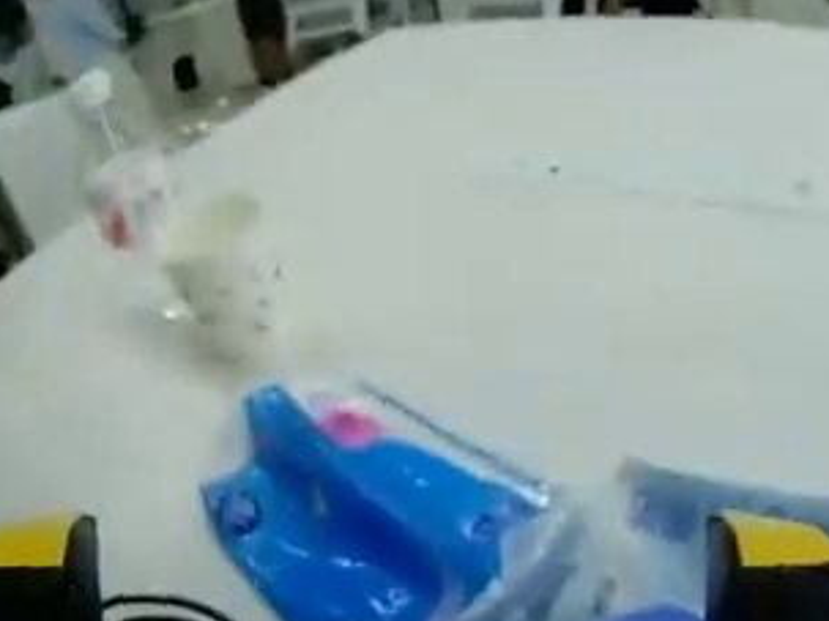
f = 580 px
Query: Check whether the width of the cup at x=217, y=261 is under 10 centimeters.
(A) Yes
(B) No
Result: (A)
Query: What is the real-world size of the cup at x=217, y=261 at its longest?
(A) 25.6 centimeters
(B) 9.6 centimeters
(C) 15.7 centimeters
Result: (B)
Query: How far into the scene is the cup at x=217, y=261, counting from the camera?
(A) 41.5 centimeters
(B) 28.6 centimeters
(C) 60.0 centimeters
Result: (B)
